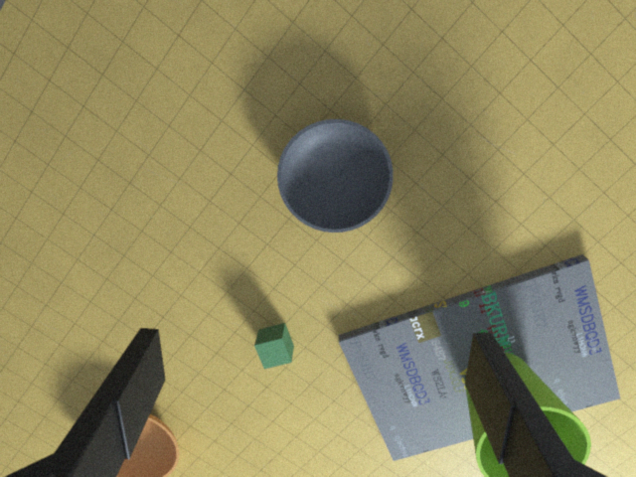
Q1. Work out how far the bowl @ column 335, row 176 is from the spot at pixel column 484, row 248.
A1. About 5.9 inches

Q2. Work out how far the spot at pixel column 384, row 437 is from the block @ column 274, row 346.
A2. About 6.4 inches

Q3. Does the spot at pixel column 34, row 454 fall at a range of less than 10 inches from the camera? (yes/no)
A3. No

